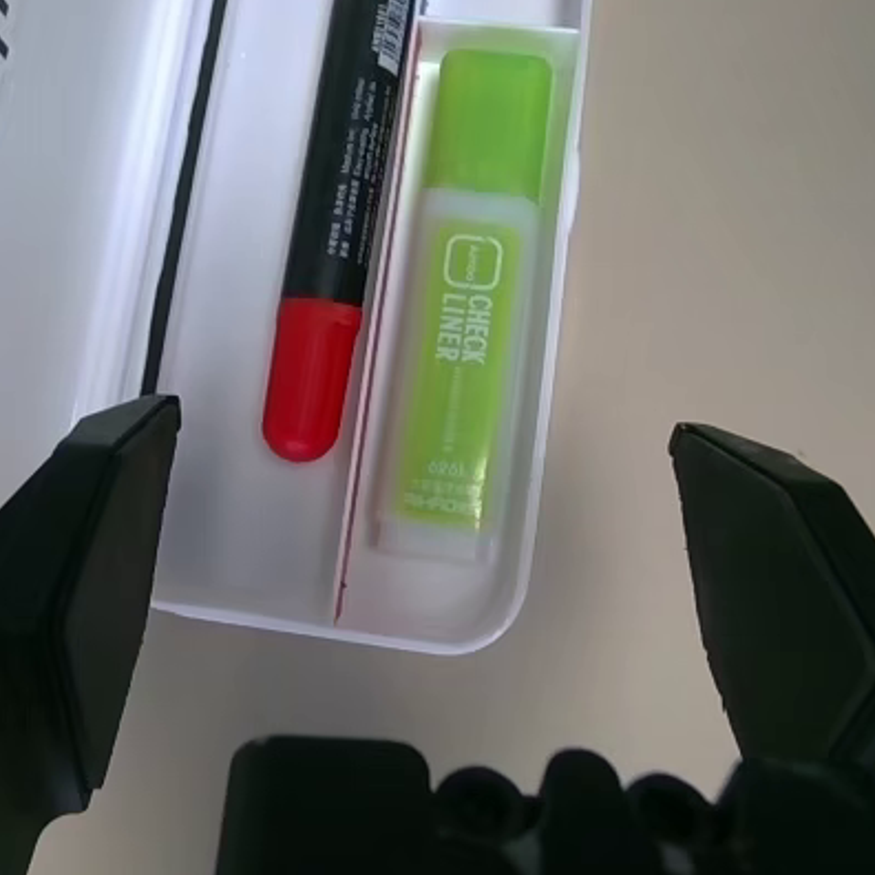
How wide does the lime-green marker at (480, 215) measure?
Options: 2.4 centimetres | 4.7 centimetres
2.4 centimetres
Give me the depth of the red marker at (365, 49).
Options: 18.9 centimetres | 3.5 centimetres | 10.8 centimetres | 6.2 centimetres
18.9 centimetres
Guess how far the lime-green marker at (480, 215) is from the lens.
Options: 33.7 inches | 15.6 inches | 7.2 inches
7.2 inches
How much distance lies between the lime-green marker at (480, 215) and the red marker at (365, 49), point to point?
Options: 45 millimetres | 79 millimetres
45 millimetres
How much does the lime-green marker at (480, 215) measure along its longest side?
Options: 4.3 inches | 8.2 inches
4.3 inches
